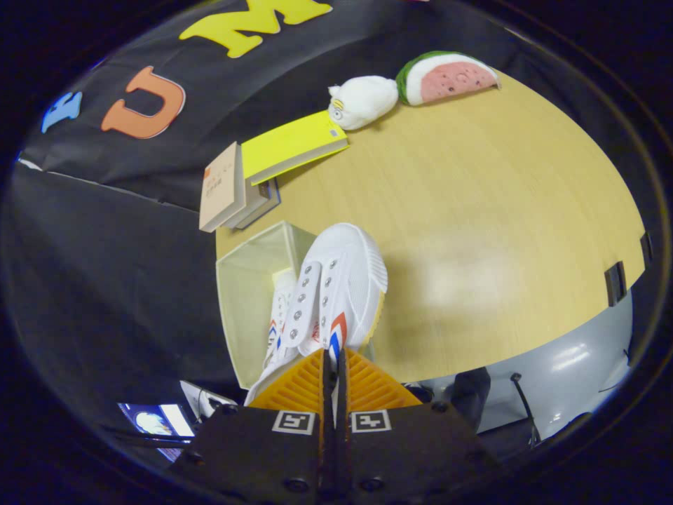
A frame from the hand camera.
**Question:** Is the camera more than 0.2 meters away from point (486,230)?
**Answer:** yes

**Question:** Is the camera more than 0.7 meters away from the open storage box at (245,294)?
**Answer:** no

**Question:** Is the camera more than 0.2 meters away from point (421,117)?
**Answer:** yes

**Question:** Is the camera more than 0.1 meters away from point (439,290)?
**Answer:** yes

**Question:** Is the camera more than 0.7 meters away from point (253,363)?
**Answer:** no

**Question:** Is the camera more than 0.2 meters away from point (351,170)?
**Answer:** yes

